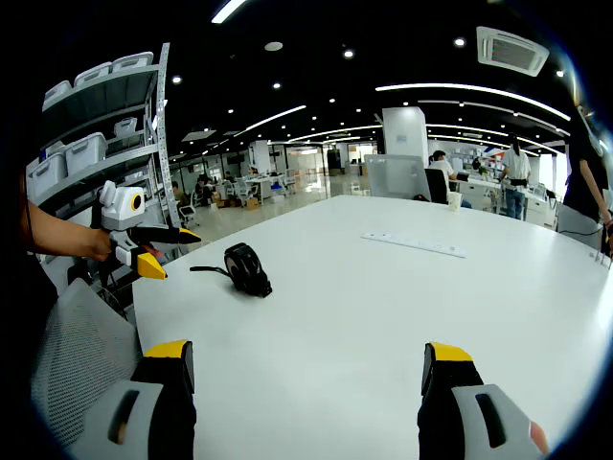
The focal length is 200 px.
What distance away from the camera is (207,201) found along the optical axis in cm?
539.1

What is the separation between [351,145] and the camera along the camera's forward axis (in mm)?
4975

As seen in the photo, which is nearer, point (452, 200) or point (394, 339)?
point (394, 339)

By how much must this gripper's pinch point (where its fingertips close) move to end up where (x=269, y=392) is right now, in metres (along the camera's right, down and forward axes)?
(-0.046, 0.099, 0.051)

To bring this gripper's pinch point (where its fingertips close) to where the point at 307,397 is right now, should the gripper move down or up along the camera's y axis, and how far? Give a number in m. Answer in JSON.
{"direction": "down", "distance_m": 0.096}

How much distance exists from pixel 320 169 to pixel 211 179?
3.262 meters

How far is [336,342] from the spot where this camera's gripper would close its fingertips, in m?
0.132

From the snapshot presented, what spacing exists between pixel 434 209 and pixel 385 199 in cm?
28.5

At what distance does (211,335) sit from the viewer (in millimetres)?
264

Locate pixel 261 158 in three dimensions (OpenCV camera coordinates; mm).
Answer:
(-1371, -2512, 5396)

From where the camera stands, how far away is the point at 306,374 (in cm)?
19.7

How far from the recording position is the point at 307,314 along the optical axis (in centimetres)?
29.5

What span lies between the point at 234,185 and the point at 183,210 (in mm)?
1561

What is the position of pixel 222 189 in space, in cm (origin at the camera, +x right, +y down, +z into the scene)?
(-242.0, -158.4, 522.9)

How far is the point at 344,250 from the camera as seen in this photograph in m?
0.483

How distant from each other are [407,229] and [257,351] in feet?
1.716

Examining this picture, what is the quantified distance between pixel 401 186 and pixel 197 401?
4.464 feet

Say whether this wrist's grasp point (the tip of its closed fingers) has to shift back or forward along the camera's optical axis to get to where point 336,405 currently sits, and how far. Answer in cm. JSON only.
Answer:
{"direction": "forward", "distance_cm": 2.9}

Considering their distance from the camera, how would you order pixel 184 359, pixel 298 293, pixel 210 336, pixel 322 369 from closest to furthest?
pixel 184 359 → pixel 322 369 → pixel 210 336 → pixel 298 293

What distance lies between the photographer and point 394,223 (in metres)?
0.621

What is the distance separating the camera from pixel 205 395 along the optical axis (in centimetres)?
16.6

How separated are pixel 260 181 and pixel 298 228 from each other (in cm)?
458.4

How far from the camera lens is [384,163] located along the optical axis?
3.803 ft

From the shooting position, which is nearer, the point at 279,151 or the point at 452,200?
the point at 452,200

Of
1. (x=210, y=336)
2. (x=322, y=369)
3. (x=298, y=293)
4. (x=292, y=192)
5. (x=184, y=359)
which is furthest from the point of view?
(x=292, y=192)

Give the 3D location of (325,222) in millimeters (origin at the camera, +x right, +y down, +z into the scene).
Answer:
(60, -80, 715)

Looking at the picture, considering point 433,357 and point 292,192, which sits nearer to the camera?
point 433,357
